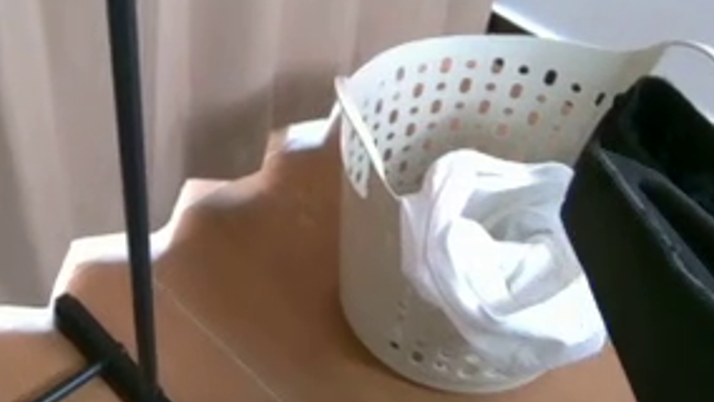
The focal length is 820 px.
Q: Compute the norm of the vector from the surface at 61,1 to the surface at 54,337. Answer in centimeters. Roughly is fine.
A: 46 centimetres.
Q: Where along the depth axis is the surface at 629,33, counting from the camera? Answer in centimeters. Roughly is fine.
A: 146 centimetres.
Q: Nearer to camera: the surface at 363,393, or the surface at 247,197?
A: The surface at 363,393.
